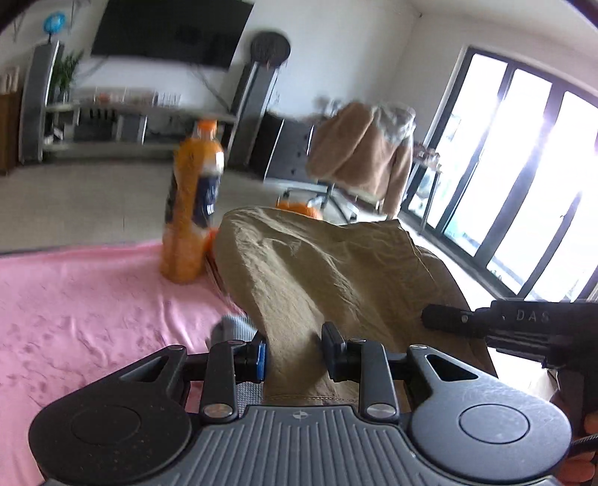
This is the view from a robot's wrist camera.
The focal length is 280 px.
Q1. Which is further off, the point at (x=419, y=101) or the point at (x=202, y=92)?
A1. the point at (x=419, y=101)

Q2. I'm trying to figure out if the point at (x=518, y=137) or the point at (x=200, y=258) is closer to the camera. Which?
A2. the point at (x=200, y=258)

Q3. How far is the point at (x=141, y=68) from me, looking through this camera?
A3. 1.44m

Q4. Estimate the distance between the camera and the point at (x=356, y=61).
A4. 2.20m

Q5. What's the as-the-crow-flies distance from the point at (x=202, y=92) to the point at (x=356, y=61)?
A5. 1.55m

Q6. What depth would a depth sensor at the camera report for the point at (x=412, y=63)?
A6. 2.22m

